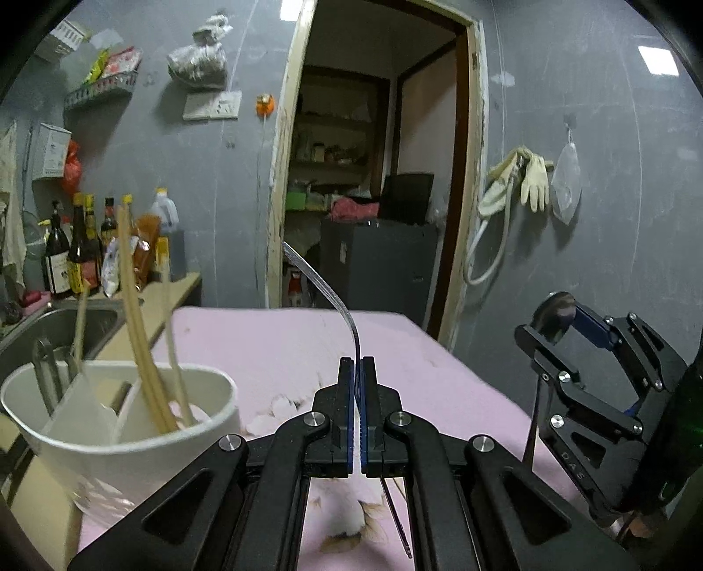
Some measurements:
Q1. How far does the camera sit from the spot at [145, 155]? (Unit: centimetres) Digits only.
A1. 53.2

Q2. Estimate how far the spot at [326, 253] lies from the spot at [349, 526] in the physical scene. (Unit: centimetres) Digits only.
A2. 147.8

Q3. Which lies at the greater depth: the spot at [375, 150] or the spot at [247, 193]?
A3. spot at [375, 150]

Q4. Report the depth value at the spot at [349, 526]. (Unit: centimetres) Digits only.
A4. 14.9

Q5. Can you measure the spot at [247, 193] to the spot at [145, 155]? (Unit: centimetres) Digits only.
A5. 36.6

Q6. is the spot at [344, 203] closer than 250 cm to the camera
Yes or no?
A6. yes

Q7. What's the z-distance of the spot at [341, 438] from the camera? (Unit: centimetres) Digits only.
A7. 7.5

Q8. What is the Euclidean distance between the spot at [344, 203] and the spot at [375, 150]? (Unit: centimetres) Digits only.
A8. 54.6

